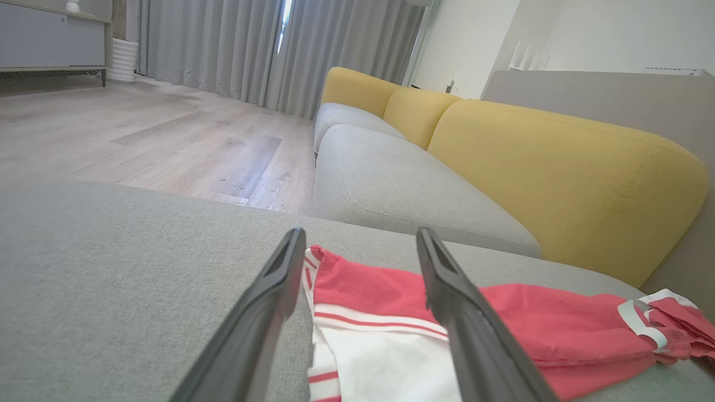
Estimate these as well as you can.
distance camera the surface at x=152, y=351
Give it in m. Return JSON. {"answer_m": 0.168}
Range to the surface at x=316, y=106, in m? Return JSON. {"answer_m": 3.513}
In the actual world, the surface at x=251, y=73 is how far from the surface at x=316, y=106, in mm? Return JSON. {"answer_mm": 809}
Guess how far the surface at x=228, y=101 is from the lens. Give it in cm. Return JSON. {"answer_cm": 315.5}
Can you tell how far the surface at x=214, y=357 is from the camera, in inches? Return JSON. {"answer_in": 2.2}
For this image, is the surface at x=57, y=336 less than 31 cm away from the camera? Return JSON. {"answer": true}
